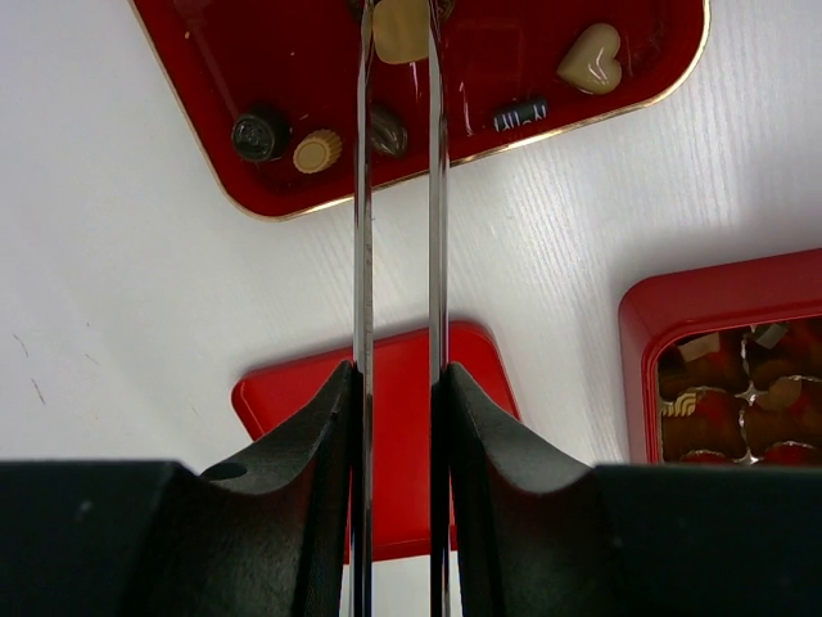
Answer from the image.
### Relative to my gripper, is the shallow red tray at (233, 54) on the left or the right?
Left

### How far to go forward till I'm level with the shallow red tray at (233, 54)? No need to be exact.
0.18 metres

